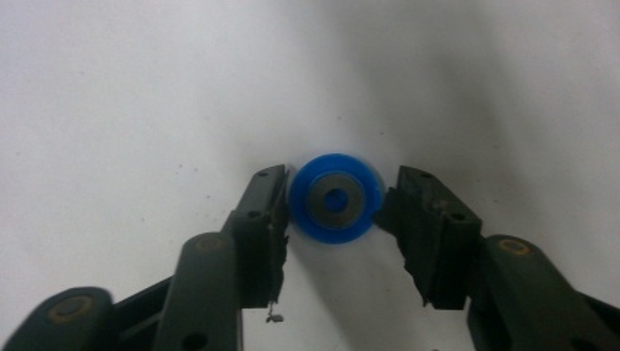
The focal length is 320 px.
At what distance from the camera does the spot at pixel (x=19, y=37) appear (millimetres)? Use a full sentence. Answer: Measured from the camera, the spot at pixel (x=19, y=37) is 100 mm away.
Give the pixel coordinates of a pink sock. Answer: I'd need a view that shows the pink sock, and this one doesn't.
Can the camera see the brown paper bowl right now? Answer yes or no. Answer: no
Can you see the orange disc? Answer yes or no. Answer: no
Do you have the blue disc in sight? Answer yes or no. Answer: yes
